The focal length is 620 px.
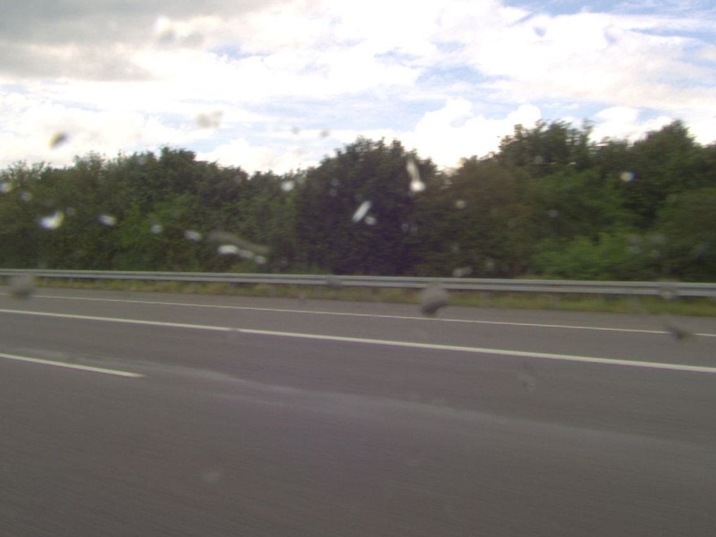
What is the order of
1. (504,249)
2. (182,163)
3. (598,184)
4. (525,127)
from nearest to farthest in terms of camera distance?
(504,249) < (598,184) < (525,127) < (182,163)

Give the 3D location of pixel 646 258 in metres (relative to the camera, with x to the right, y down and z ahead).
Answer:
(11.27, -0.40, 24.31)

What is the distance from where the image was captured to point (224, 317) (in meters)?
14.2

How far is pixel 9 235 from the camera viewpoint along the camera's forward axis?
142 feet

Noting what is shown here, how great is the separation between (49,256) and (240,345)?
131ft

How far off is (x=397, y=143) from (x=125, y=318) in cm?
2070

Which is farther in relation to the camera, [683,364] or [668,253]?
[668,253]

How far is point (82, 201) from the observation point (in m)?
43.1

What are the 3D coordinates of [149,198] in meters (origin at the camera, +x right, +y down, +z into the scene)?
(-14.87, -4.81, 44.24)

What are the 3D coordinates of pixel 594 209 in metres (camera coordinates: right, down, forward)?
(12.01, -2.87, 31.46)

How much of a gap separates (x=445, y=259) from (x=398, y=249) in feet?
7.98

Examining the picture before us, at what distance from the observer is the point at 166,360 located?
881 cm

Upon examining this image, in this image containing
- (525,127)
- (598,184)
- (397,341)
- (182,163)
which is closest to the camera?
(397,341)

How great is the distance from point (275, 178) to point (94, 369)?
41.3 metres

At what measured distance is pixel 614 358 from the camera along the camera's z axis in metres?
8.81

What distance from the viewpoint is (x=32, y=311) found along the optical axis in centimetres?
1584

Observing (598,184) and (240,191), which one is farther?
(240,191)

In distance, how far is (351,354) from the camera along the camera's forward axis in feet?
30.1

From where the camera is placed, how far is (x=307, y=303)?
61.3ft

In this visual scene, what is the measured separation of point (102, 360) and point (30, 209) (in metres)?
42.1

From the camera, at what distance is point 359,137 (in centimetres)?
3203

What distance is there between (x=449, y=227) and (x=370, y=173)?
15.8 ft
